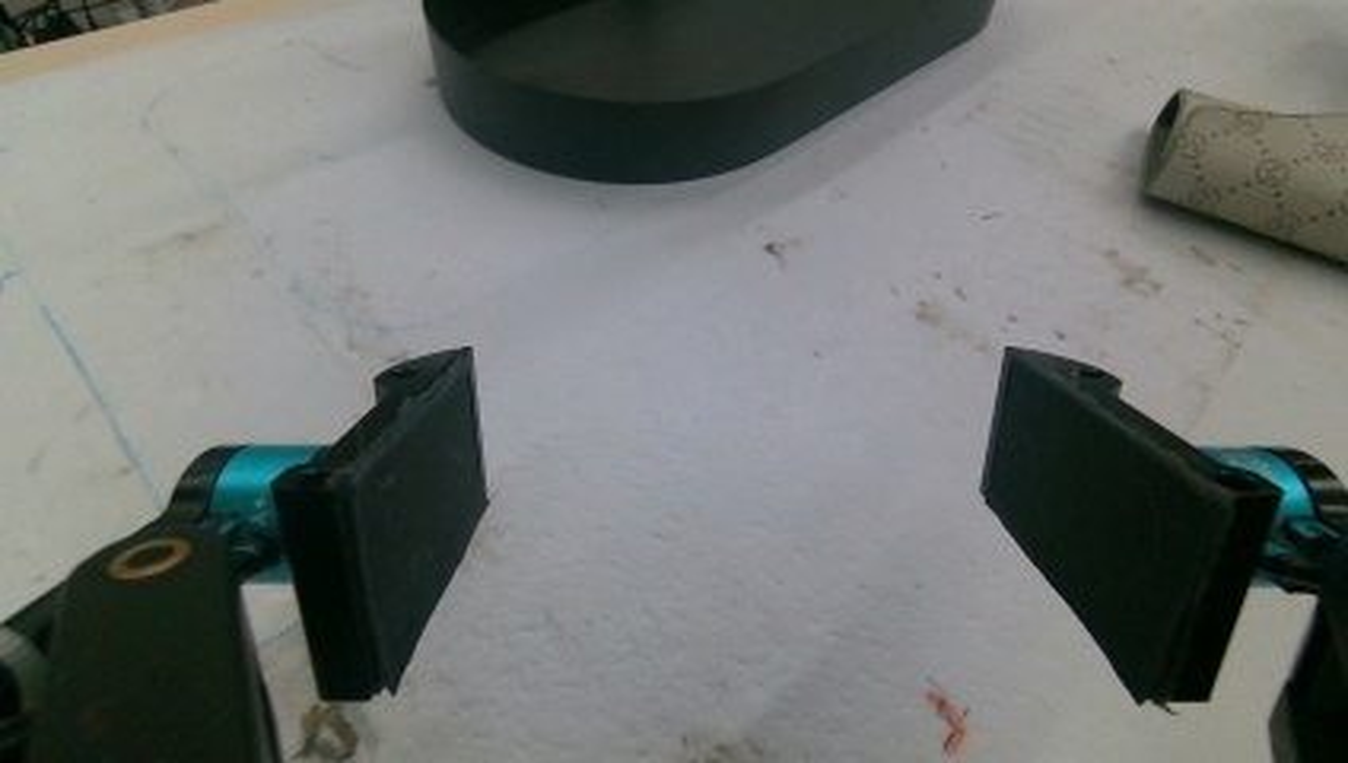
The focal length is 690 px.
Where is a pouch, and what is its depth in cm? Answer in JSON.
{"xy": [1257, 157], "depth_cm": 22.5}
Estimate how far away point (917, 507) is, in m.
0.163
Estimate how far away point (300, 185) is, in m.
0.226
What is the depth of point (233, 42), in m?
0.283
